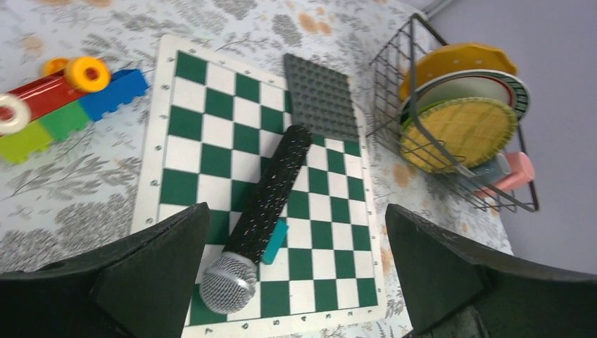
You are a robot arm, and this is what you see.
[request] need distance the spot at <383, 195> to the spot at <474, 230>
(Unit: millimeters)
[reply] 302 mm
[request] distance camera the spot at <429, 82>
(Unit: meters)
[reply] 0.469 m
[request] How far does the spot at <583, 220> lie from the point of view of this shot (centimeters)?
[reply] 66.2 cm
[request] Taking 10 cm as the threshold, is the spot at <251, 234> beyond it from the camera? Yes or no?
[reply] yes
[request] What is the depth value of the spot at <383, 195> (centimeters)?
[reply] 50.4 cm
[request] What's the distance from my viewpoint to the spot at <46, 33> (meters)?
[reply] 0.278 m
